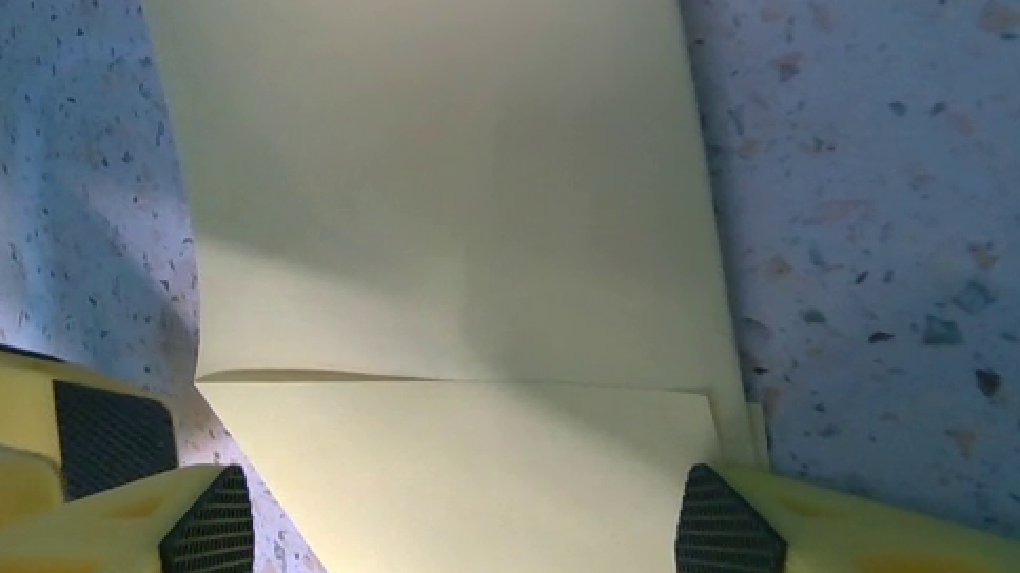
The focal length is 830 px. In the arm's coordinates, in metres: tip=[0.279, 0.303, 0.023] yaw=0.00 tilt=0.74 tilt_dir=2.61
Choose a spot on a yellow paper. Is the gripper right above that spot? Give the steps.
Yellow paper: at (489, 523)
Going straight down, the gripper lands at: (550, 458)
Offset right in the image ≈ -0.009 m
Offset up in the image ≈ -0.012 m
Image right, in the arm's axes = (cos(yaw), sin(yaw)) = (cos(0.00), sin(0.00)) = (1.000, 0.000)
Image up, in the arm's axes = (-sin(yaw), cos(yaw)) = (0.000, 1.000)
Move = offset right × image right + offset up × image up = -0.009 × (1.000, 0.000) + (-0.012) × (0.000, 1.000) = (-0.009, -0.012) m
New position = tip + move = (0.279, 0.303) + (-0.009, -0.012) = (0.270, 0.291) m
Length of the move = √((-0.009)² + (-0.012)²) = 0.015 m
Lined up (within 0.02 m)? 0.015 < 0.02, so yes
